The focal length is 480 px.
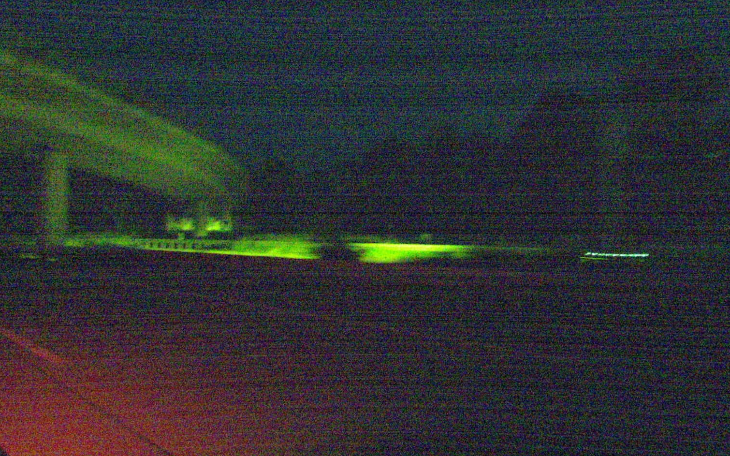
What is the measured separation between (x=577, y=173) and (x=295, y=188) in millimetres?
35063

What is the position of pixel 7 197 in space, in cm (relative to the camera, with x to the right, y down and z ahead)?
(-4480, -375, 6167)

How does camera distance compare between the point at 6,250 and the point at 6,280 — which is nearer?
the point at 6,280

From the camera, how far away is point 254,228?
225ft

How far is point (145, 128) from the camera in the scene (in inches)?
963

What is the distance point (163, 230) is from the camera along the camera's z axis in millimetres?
64778

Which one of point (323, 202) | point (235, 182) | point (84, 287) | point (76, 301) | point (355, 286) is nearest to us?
point (355, 286)

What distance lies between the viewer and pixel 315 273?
9.51 meters

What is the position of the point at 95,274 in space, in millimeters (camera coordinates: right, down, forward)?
(-8193, 1385, 14961)

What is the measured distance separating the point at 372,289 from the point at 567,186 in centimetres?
5317

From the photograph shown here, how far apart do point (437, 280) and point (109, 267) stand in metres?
11.5

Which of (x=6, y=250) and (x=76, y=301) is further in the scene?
(x=6, y=250)

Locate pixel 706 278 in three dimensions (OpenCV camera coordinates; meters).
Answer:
(3.90, 0.56, 5.41)

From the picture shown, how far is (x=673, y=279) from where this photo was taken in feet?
18.8

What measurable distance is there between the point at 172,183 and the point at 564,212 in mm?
37463

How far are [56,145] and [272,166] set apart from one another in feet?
159

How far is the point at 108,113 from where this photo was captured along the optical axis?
71.0 ft

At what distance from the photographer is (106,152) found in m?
25.6

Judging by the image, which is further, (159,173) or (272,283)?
(159,173)

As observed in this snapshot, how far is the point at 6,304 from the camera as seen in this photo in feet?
30.9

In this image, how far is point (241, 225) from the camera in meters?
70.2

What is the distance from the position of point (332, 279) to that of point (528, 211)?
180 ft

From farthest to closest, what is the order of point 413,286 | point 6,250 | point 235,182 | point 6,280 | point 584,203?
point 584,203 → point 235,182 → point 6,250 → point 6,280 → point 413,286
